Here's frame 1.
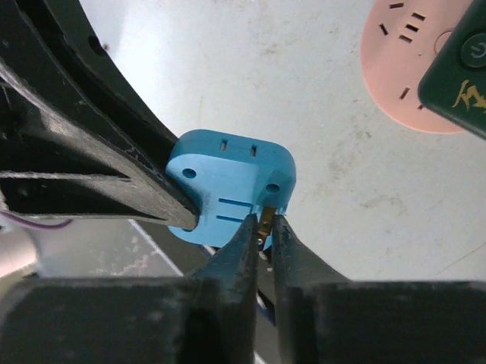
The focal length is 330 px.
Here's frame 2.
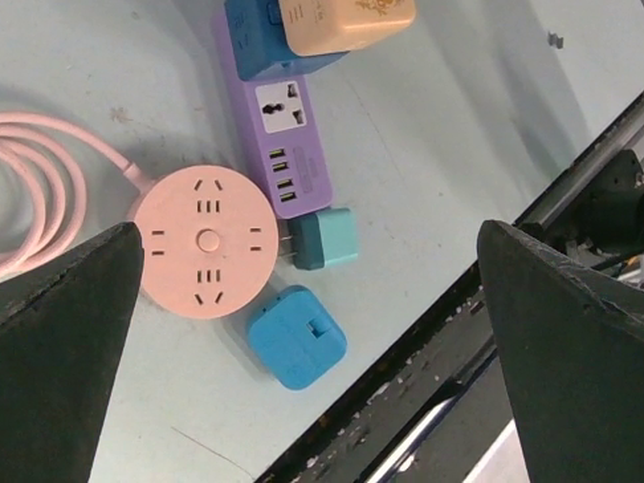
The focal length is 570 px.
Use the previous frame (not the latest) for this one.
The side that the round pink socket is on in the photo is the right.
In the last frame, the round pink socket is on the left.
